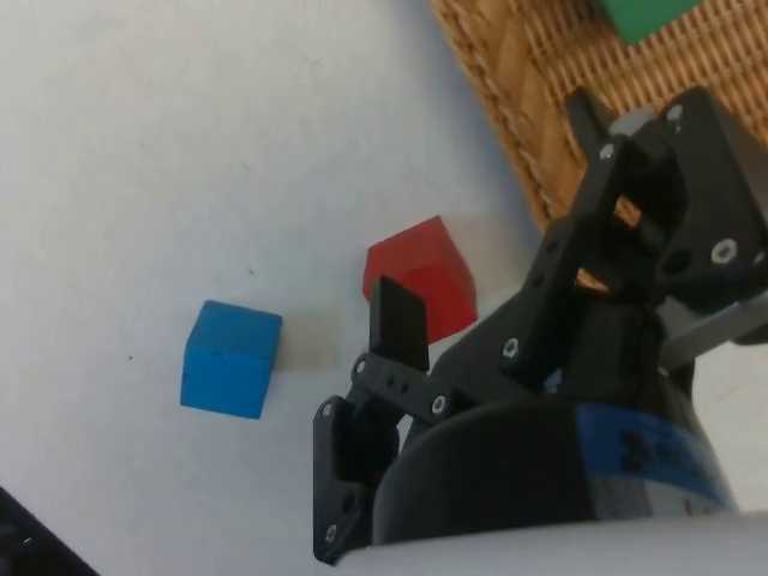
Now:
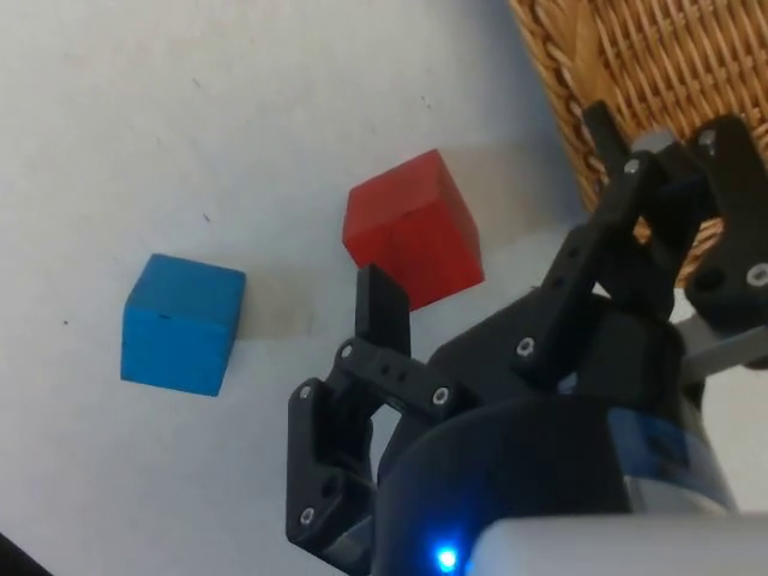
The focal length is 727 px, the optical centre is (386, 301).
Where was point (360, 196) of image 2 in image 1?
[377, 252]
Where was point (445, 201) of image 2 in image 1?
[444, 260]
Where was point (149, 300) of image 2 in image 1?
[205, 340]
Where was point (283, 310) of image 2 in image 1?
[313, 346]
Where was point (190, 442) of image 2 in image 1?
[232, 459]
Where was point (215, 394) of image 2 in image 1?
[257, 417]
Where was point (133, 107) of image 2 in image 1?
[195, 186]
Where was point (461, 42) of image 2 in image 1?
[455, 135]
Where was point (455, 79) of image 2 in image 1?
[451, 162]
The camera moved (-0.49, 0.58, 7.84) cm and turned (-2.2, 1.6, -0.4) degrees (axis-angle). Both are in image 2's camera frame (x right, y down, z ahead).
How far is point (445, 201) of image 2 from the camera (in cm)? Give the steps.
Same point in image 1: (444, 260)
Lens distortion: small
With the camera's turn undone = (444, 260) rotated by (2.2, -1.6, 0.4) degrees = (424, 232)
Parallax in y = 232 - 201 = 31 px
Pixels from centre = 232 - 301 = -69 px
Depth = (focal length × move down - pixels from centre × move ahead) / parallax = (727 × 0.58 - (-69) × 7.84) / 31 = (421.66 - (-540.96)) / 31 = 962.62 / 31 = 31.1 cm
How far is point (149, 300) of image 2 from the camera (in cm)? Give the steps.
Same point in image 1: (205, 340)
Lens distortion: small
With the camera's turn undone = (205, 340) rotated by (2.2, -1.6, 0.4) degrees = (183, 311)
Parallax in x = 183 - 149 = 34 px
Pixels from centre = 183 - 386 = -203 px
Depth = (focal length × move right - pixels from centre × move ahead) / parallax = (727 × (-0.49) - (-203) × 7.84) / 34 = (-356.23 - (-1591.52)) / 34 = 1235.29 / 34 = 36.3 cm
